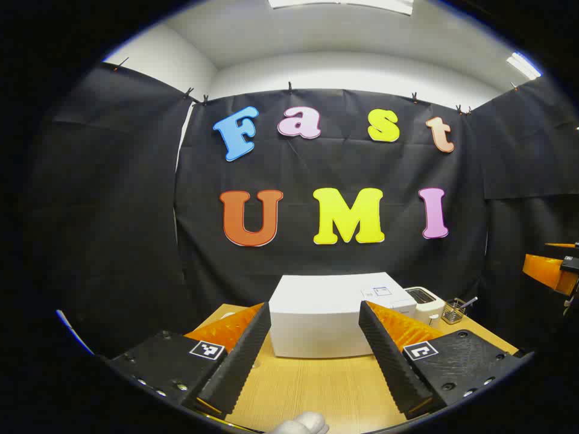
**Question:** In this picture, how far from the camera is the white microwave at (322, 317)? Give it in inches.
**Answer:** 15.5 in

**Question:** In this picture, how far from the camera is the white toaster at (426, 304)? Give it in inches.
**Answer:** 17.5 in

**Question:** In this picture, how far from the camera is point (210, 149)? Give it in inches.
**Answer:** 35.5 in

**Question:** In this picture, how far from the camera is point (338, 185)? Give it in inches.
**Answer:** 33.9 in

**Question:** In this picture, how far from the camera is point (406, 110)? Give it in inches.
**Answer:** 32.0 in

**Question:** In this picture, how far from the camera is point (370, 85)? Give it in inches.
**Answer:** 33.1 in

